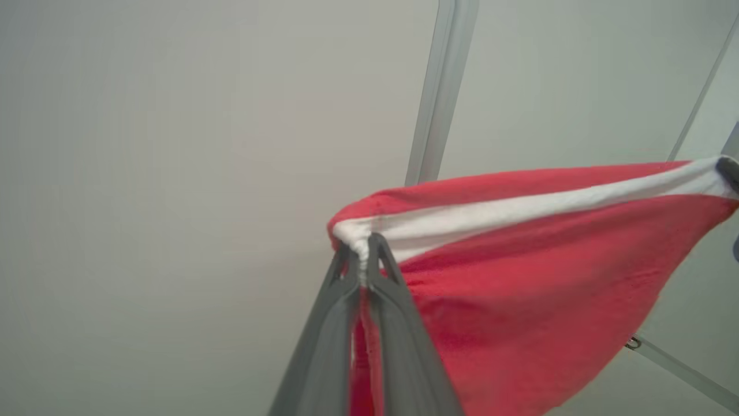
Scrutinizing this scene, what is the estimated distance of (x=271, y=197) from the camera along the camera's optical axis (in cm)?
34.6

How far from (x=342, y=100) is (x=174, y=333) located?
0.357 m

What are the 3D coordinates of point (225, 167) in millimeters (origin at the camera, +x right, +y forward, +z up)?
(-156, 305, 57)

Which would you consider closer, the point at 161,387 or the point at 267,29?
the point at 267,29

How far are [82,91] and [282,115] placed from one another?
16.9 cm

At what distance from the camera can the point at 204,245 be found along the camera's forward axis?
32.6cm

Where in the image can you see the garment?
(519, 289)

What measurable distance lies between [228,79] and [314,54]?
0.311 ft

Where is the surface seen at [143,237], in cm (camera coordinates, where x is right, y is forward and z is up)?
(-23.6, 28.9, -1.9)

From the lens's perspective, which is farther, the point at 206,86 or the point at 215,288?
the point at 215,288

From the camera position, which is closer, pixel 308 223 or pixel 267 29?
pixel 267 29

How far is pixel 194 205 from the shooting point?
0.996 ft

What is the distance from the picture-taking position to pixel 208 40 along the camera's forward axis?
0.253 metres

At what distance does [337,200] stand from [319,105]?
0.127 metres

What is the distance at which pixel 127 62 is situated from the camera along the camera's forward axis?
0.753 ft

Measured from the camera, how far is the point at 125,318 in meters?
0.309

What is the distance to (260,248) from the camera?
36.5cm

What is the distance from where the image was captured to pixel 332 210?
0.401 meters
